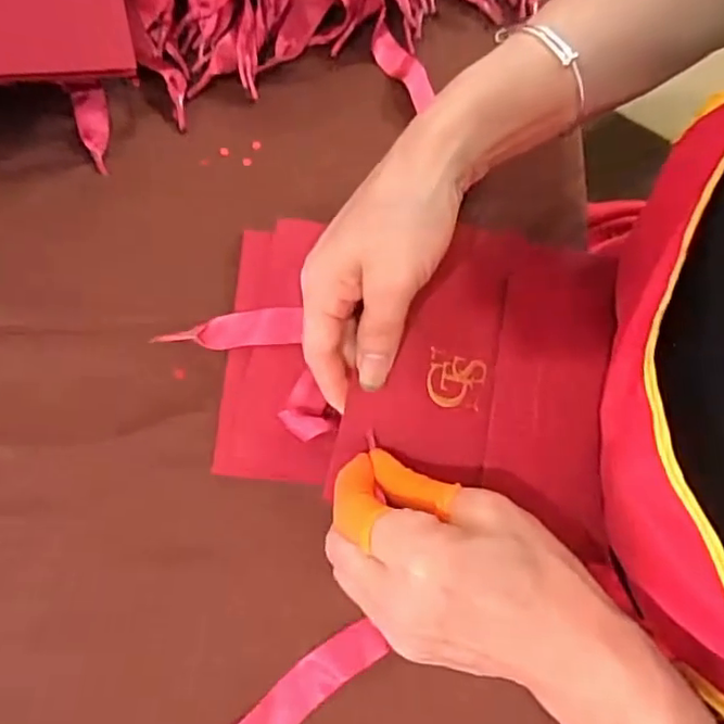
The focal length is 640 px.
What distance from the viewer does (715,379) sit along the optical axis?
20.5cm

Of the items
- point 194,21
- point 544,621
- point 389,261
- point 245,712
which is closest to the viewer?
point 544,621

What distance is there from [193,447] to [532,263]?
0.686ft

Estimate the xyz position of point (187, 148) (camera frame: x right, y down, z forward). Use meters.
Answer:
(-0.108, -0.132, 0.375)

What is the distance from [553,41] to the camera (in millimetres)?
293

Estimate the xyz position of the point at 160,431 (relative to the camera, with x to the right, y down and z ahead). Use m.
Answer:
(-0.113, 0.038, 0.347)

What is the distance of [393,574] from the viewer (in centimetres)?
24.8

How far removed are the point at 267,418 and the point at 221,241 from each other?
111 millimetres

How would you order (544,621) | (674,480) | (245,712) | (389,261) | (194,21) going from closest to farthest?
(674,480), (544,621), (389,261), (245,712), (194,21)

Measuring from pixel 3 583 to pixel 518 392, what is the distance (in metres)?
0.283

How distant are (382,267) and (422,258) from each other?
18mm

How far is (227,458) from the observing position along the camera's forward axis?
1.119 ft

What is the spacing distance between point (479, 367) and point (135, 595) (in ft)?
0.713

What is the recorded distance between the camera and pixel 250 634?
1.132 feet

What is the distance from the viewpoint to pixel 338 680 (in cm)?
32.7

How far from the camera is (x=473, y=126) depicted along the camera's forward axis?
27.7cm

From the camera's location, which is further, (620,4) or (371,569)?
(620,4)

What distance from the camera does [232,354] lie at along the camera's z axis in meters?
0.349

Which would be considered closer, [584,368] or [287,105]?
[584,368]

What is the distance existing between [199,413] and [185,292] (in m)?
0.072

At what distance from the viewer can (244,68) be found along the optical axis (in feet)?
1.243

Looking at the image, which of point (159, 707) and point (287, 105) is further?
point (287, 105)

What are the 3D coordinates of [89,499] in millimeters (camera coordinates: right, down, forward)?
(-148, 74, 338)
